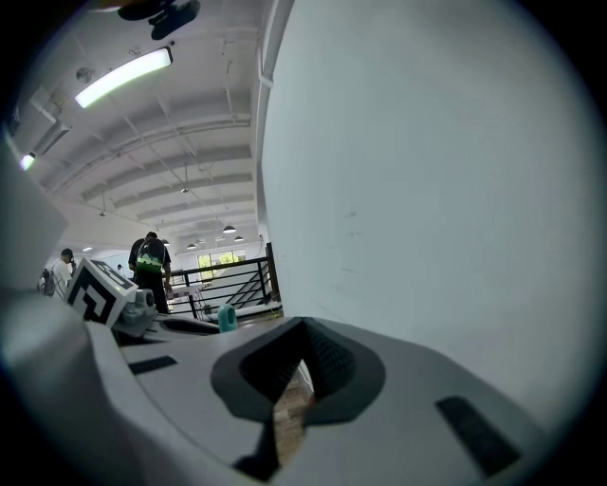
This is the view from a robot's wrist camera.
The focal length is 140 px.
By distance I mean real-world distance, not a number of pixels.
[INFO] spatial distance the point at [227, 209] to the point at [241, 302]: 145.9 in.
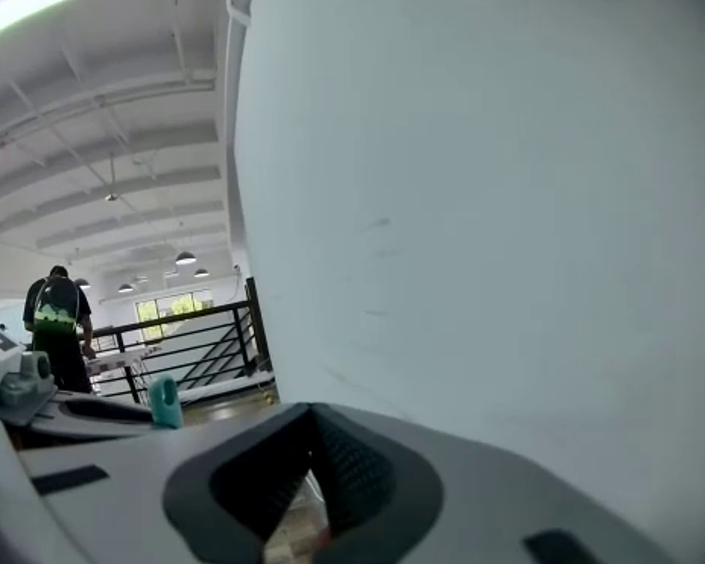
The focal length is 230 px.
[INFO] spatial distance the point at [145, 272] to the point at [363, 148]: 287.1 in.
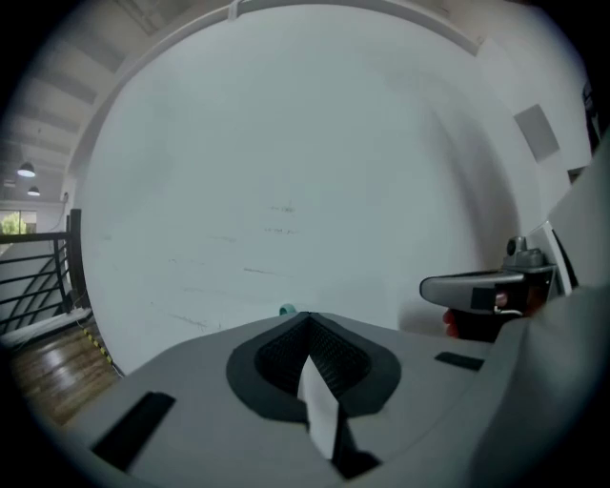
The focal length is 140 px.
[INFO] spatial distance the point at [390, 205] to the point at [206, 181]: 10.7 in.
